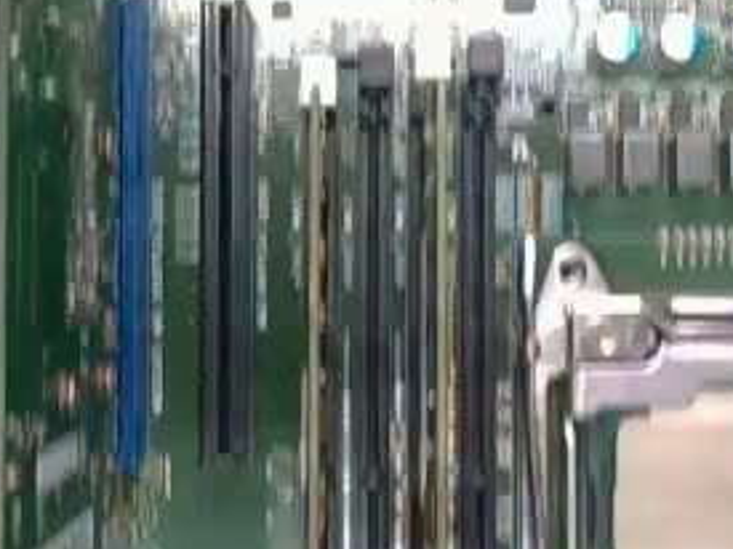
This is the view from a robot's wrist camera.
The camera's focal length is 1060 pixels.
The photo places the socket located at [731, 505] at a depth of 20.1 cm.
Pixel [206, 369] lies at roughly 20.5 cm from the camera.
The Euclidean distance from the socket located at [731, 505] to pixel [254, 369] measures 9.5 cm.
The distance from the camera to pixel [126, 1] is 20.1 cm.
The vector from pixel [179, 211] to pixel [593, 286] has a length of 8.2 cm.
